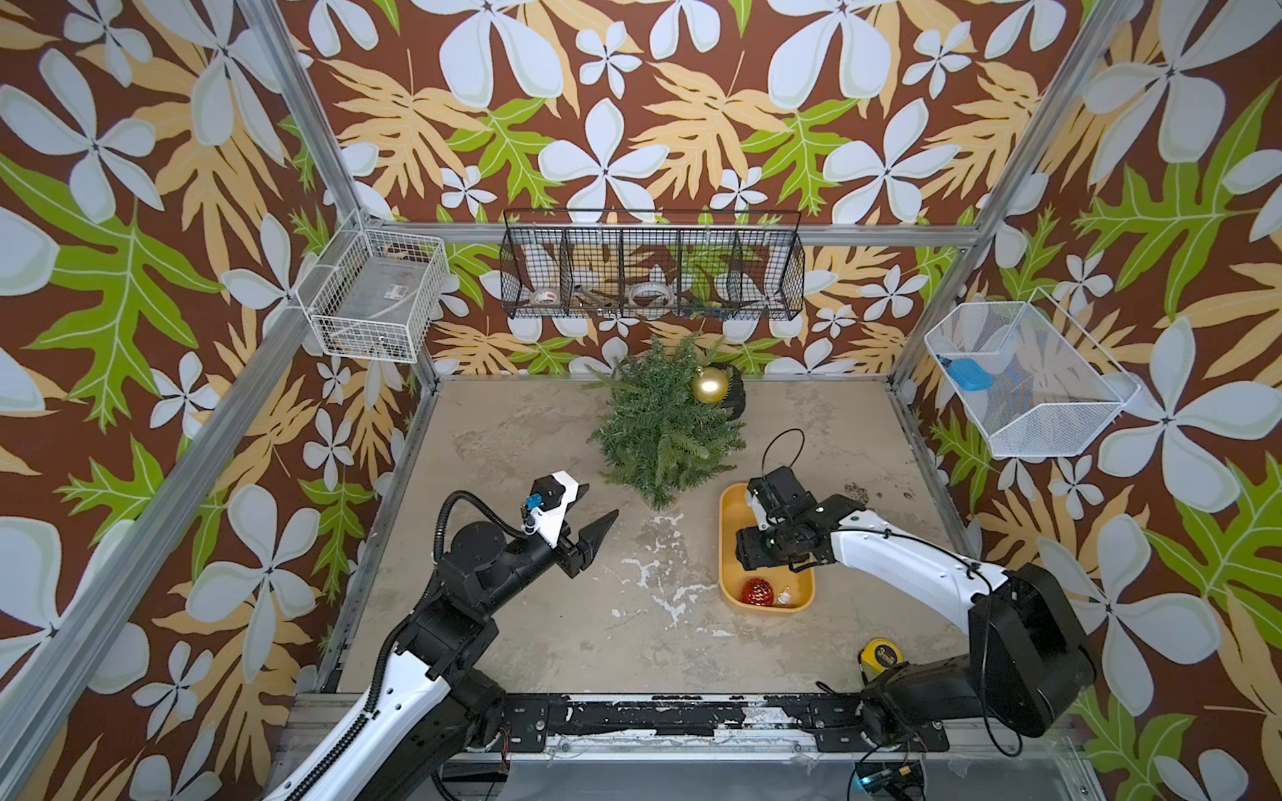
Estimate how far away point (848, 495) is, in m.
1.02
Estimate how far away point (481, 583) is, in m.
0.53
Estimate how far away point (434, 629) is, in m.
0.53
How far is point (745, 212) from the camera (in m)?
0.94
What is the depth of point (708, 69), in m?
0.75
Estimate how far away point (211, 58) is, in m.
0.63
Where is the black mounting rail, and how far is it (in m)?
(647, 721), 0.764 m
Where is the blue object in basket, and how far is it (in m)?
(967, 372), 0.877 m
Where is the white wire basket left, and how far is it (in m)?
(374, 294), 0.870 m
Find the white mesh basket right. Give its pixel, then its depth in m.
(1053, 394), 0.792 m
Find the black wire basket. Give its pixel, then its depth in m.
(715, 265), 0.991 m
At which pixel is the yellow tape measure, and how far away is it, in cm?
(875, 654), 80.1 cm
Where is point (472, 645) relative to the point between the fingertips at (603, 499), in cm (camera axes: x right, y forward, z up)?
-13.1, -15.3, -13.6
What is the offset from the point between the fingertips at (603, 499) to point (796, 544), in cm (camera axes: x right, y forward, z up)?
26.1, -2.9, -5.6
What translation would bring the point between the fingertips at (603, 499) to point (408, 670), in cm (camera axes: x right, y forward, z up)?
-18.7, -18.0, -14.9
